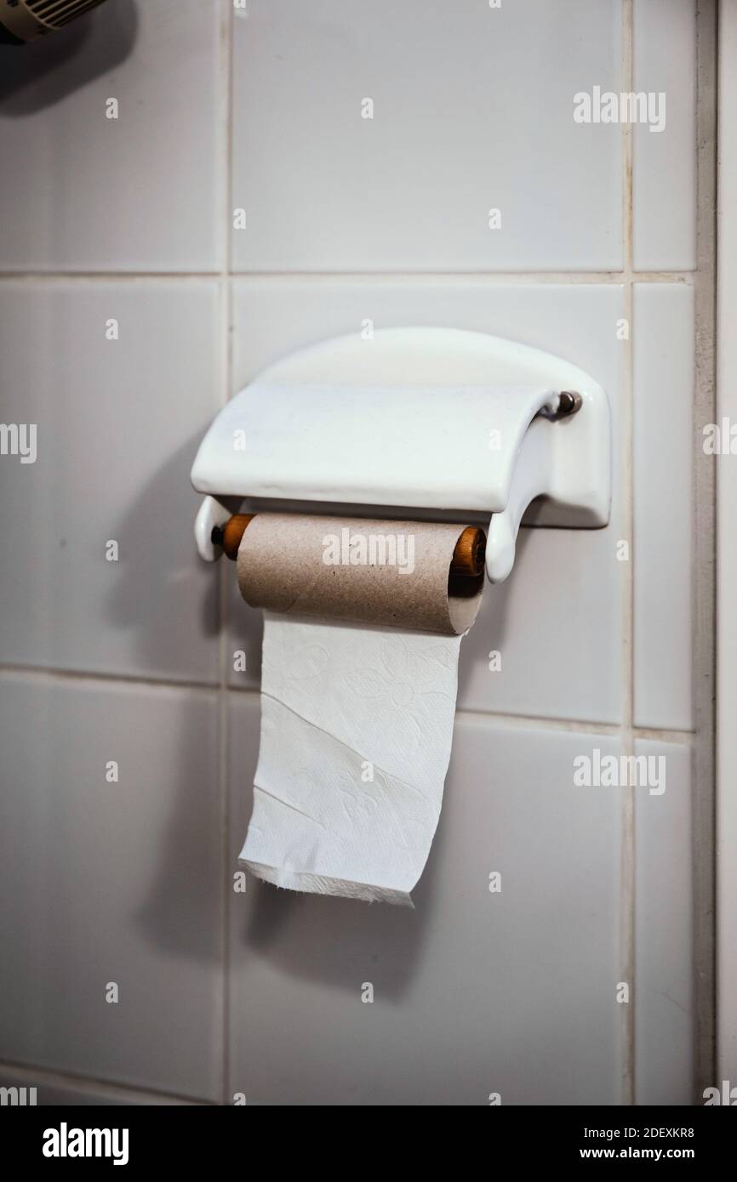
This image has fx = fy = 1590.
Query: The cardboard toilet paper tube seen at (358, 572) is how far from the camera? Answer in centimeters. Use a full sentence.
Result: From the viewpoint of this photo, the cardboard toilet paper tube seen at (358, 572) is 61.6 cm away.
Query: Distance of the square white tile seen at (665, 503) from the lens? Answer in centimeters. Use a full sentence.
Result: Along the camera's viewing axis, the square white tile seen at (665, 503) is 67.6 cm out.
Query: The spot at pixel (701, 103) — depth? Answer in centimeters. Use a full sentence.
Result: The range from the camera to the spot at pixel (701, 103) is 65.5 cm.
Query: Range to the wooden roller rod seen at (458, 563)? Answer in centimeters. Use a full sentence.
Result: The wooden roller rod seen at (458, 563) lies at roughly 60.9 cm from the camera.
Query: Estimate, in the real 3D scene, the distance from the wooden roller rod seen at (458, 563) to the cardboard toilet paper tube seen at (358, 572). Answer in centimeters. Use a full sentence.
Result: distance from the wooden roller rod seen at (458, 563) to the cardboard toilet paper tube seen at (358, 572) is roughly 3.9 cm
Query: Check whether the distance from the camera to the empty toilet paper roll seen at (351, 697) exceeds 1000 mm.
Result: no
